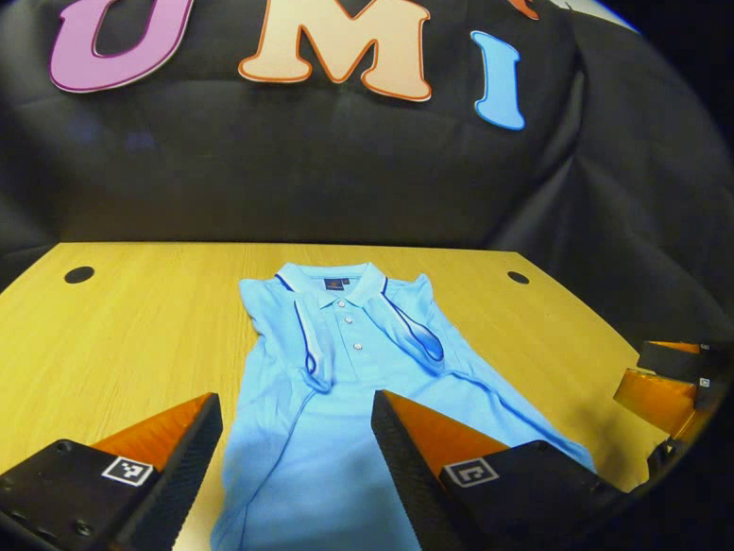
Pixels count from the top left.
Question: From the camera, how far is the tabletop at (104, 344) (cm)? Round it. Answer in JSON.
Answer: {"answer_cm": 23}

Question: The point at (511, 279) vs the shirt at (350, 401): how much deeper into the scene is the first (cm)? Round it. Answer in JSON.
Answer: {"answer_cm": 31}

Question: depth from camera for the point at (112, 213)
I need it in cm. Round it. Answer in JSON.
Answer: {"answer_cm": 37}

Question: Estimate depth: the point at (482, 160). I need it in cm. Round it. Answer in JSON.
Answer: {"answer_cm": 56}

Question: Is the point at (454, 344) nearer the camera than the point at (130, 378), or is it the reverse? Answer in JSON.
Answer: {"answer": "point at (130, 378)"}

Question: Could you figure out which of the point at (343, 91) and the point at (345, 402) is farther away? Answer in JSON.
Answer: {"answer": "point at (343, 91)"}

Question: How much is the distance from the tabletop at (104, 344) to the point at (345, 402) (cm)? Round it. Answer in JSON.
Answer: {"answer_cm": 26}

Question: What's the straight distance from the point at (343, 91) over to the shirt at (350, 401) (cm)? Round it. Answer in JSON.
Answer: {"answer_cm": 50}

